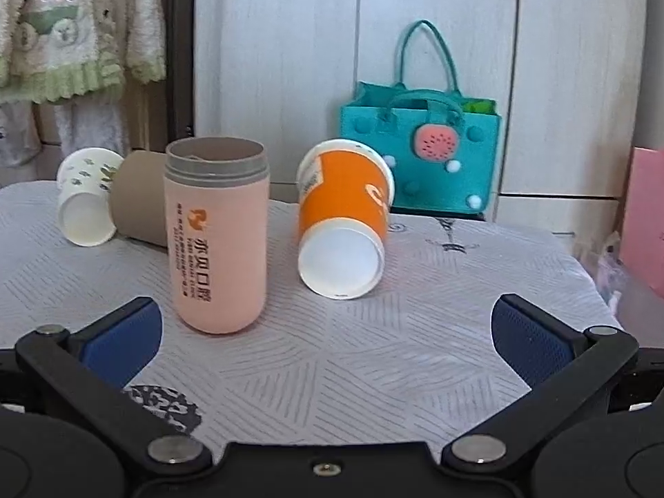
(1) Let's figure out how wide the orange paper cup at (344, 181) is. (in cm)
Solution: ~6.3 centimeters
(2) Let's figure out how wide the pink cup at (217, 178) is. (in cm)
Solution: ~5.7 centimeters
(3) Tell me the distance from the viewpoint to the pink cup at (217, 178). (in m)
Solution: ~0.264 meters
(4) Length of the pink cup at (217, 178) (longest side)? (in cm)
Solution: ~11.6 centimeters
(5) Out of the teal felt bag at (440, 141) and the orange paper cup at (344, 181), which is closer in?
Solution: the orange paper cup
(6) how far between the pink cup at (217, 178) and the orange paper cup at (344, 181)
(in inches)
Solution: ~5.6 inches
